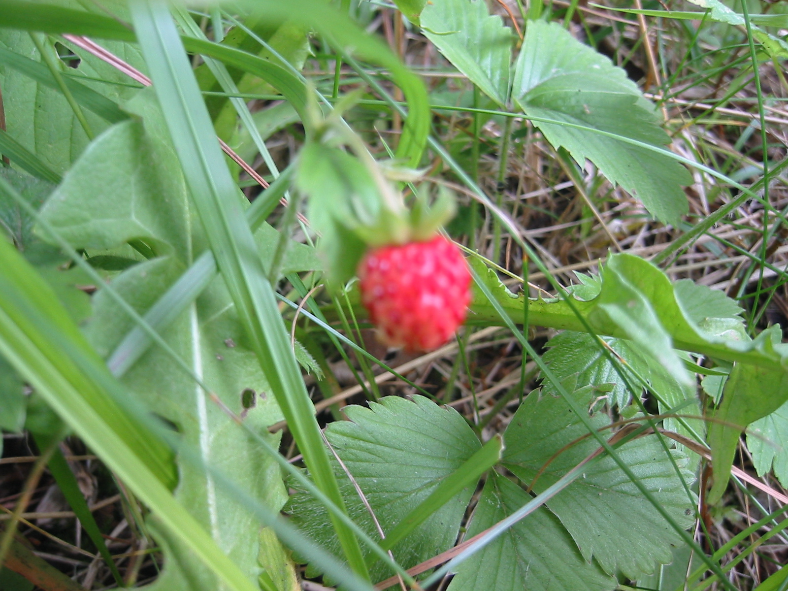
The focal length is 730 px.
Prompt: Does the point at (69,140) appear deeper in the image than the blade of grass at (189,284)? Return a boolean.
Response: True

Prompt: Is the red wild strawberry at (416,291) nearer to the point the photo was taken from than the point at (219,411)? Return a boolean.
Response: True

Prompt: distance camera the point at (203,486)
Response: 9.8 centimetres

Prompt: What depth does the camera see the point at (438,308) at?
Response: 8.1 centimetres

